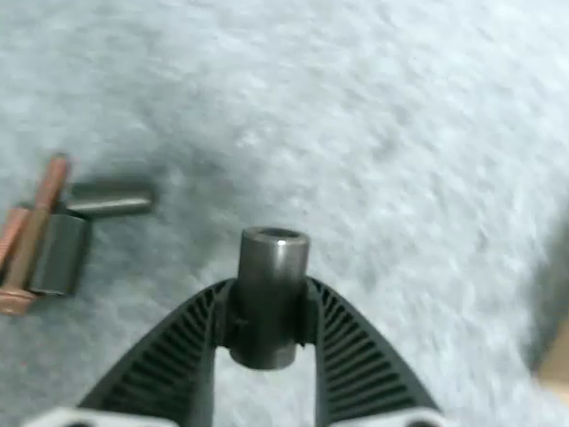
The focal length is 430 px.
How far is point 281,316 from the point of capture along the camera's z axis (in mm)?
118

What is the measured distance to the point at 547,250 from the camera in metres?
0.224

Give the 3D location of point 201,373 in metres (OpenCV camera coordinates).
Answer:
(-0.017, 0.034, 0.091)

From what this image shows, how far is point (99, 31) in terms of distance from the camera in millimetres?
231

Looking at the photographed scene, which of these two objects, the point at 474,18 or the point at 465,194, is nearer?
the point at 465,194

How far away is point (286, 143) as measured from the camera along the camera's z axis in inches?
8.82

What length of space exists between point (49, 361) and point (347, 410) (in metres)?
0.149

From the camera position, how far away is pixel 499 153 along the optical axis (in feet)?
0.784

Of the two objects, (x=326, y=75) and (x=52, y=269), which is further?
(x=326, y=75)

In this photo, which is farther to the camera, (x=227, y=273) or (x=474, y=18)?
(x=474, y=18)

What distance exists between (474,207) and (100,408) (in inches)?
8.02

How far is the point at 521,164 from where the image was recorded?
23.9cm

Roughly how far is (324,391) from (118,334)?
12.8 centimetres

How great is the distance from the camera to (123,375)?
0.276 ft

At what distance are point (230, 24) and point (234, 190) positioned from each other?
0.332 feet

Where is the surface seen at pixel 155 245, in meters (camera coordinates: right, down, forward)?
(-0.060, 0.015, 0.199)

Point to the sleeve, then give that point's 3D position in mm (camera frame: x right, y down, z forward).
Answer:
(274, 257), at (-3, 12, 115)

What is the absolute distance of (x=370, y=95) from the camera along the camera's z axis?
0.787 feet
